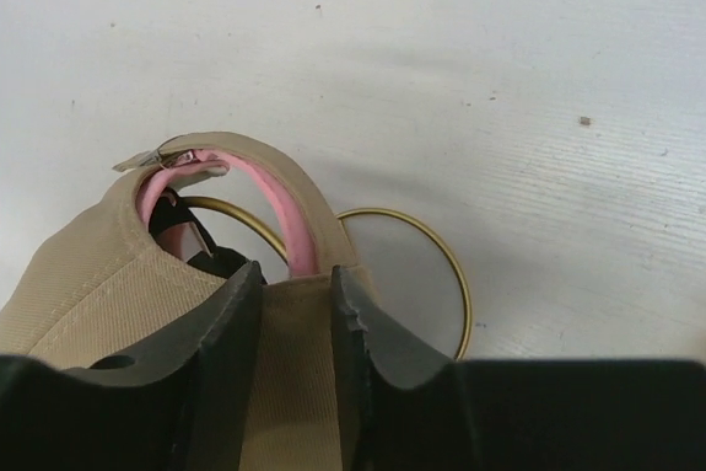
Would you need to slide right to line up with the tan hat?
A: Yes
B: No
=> B
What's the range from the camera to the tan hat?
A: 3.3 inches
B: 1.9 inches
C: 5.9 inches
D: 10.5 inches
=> C
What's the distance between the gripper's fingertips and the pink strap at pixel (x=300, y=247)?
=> 0.4 inches
